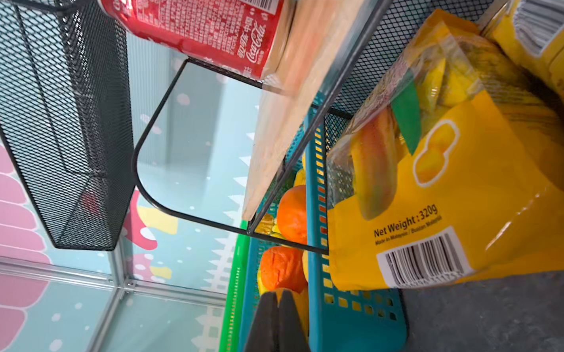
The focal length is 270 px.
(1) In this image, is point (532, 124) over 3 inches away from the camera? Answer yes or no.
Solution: yes
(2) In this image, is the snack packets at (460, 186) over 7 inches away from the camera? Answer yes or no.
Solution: no
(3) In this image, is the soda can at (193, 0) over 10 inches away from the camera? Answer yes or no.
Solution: no
